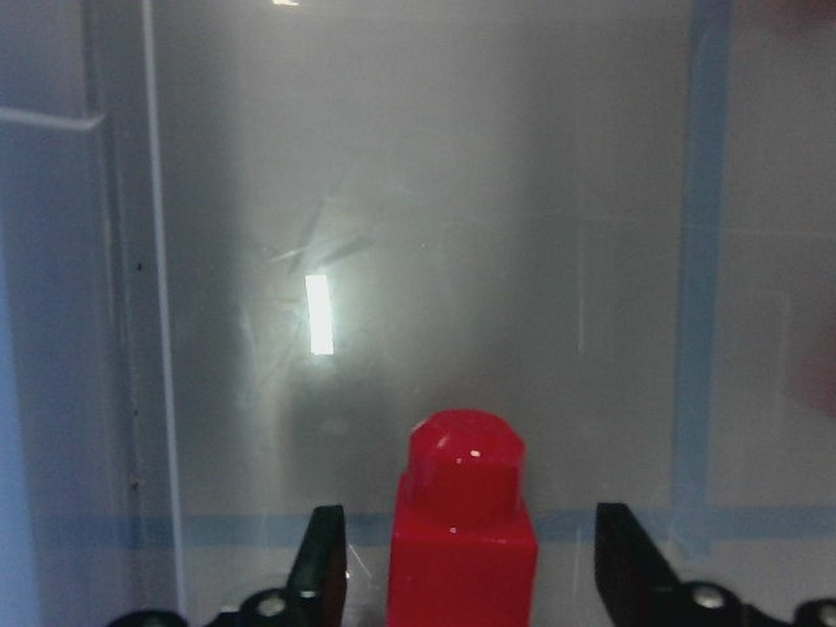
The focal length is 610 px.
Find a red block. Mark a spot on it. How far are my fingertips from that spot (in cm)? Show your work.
Where the fingertips would meet: at (468, 533), depth: about 16.0 cm
Red block: at (463, 564), depth: about 13.2 cm
Ahead = object depth - fingertip depth = 13.2 - 16.0 = -2.8 cm
Right of the fingertips: about -0.3 cm
Down from the fingertips: about -0.3 cm
Distance = sqrt(ahead^2 + right^2 + down^2) = sqrt((-2.8)^2 + (-0.3)^2 + (-0.3)^2) = 2.8 cm
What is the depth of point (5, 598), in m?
0.127
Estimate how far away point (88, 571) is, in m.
0.154
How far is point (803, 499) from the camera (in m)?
0.166
